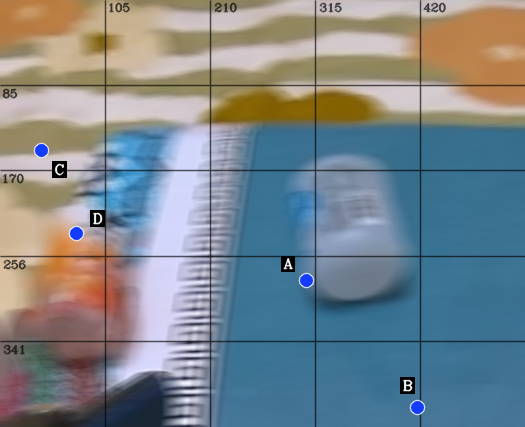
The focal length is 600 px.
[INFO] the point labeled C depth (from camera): 85cm
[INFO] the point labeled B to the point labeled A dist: 11cm
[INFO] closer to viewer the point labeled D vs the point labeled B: the point labeled B
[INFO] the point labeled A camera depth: 39cm
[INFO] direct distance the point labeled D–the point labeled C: 54cm
